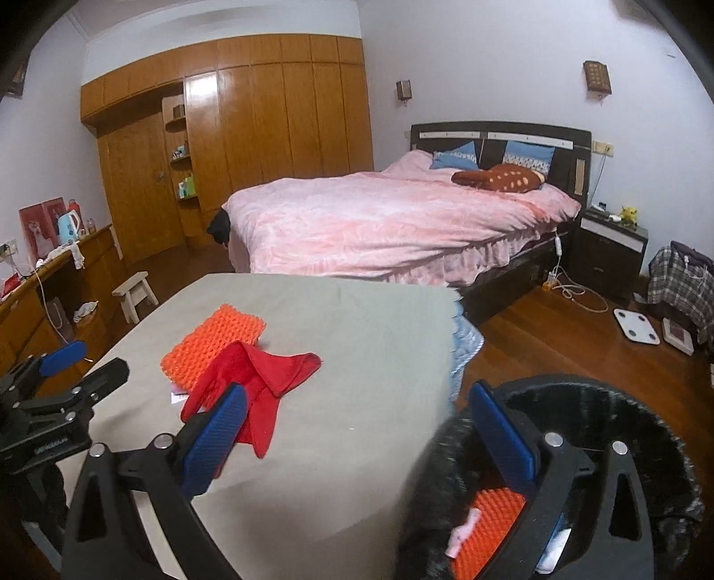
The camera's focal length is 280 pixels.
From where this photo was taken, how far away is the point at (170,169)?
243.3 centimetres
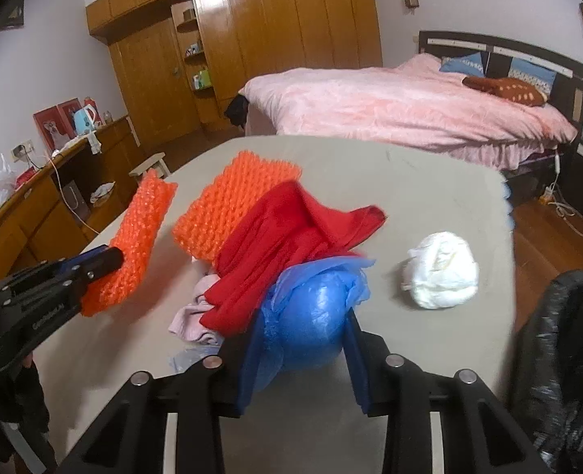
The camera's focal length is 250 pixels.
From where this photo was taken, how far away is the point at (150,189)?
16.5 centimetres
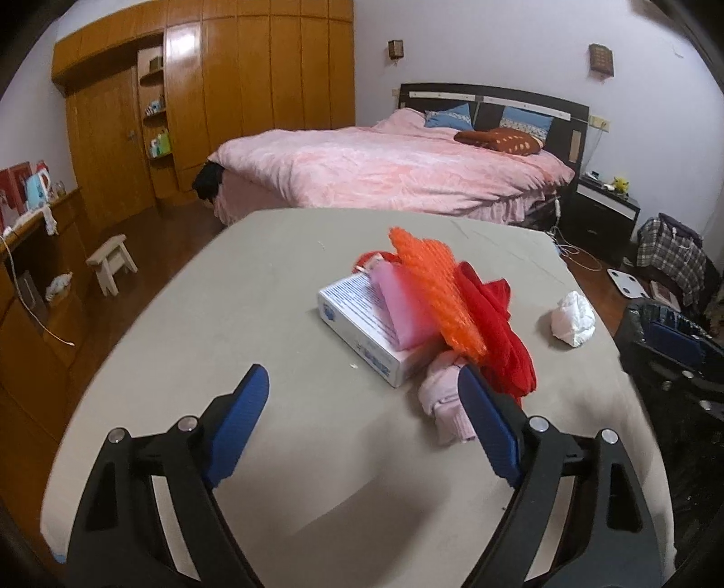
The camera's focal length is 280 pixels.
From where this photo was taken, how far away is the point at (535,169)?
107.5 centimetres
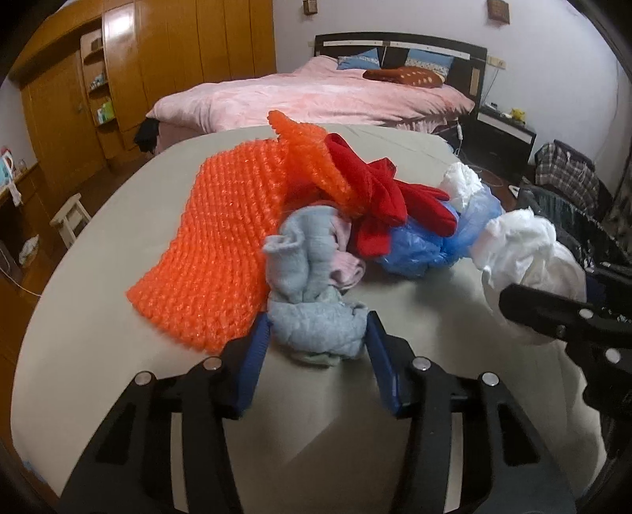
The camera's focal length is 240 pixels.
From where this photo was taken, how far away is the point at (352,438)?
9.0 centimetres
